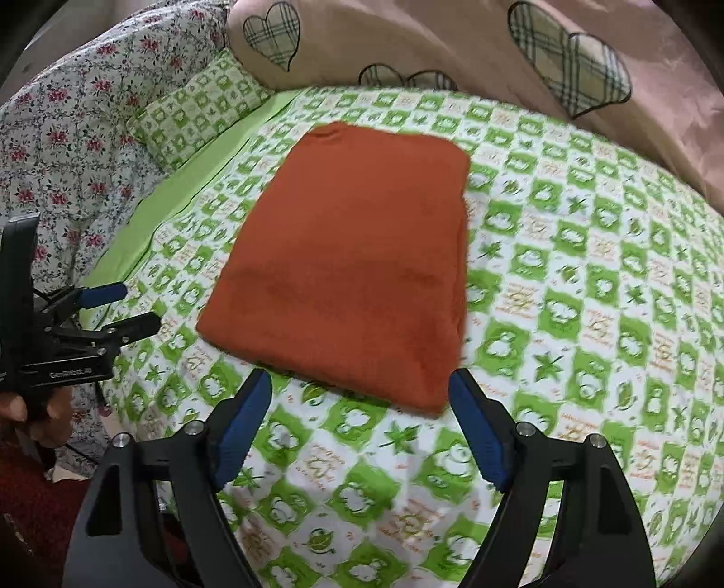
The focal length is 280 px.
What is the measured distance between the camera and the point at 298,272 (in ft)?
0.775

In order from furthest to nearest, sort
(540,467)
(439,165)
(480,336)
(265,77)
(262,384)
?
(265,77)
(439,165)
(480,336)
(262,384)
(540,467)

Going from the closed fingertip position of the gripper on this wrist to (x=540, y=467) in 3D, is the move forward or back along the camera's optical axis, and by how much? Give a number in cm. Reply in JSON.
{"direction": "back", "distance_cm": 7.5}

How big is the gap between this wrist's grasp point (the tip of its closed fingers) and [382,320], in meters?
0.079

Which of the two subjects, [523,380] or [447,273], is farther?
[447,273]

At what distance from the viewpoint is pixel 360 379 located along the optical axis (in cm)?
18.7

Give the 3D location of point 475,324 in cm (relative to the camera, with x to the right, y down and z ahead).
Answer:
(9.3, 2.1, 21.0)

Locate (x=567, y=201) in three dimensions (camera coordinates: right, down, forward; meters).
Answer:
(0.225, -0.105, 0.226)

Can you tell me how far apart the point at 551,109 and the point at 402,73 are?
0.259 meters

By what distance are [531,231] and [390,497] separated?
266 mm

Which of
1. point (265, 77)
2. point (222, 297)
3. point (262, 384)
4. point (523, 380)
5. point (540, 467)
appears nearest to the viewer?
point (540, 467)

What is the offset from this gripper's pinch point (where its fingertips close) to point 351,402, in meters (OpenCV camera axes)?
(-0.007, 0.040, 0.067)

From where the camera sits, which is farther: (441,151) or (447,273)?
(441,151)

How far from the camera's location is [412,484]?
148mm

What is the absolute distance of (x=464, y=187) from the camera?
259 millimetres

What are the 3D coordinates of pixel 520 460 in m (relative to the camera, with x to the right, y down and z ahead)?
(0.046, 0.046, 0.060)

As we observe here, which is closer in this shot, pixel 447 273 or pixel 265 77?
pixel 447 273

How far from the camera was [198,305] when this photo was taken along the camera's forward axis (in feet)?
0.919

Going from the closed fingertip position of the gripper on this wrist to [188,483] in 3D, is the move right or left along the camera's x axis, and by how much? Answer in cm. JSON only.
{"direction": "left", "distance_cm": 4.6}

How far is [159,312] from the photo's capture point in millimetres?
288

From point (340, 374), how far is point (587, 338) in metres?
0.196

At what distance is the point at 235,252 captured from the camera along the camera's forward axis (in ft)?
0.842

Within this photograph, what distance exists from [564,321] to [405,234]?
158 mm

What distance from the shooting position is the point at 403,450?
0.542 feet

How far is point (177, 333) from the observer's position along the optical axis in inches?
10.39

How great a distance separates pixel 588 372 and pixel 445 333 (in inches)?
4.74

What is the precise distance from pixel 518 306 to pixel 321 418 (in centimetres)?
17.9
